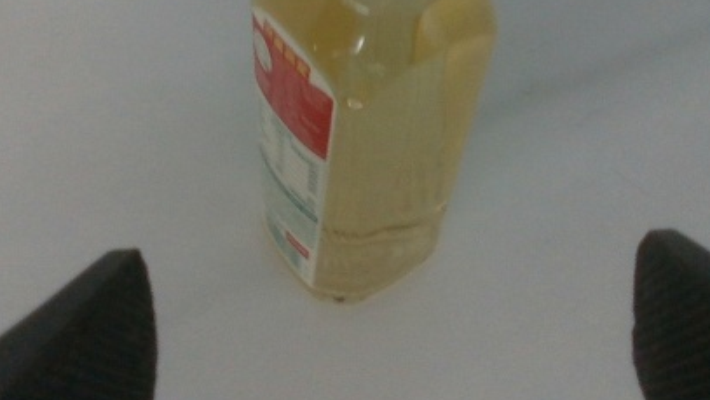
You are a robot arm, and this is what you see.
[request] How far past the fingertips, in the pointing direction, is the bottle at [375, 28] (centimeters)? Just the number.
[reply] 9.9
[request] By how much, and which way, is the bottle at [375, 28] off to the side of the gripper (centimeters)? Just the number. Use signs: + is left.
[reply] 0.4
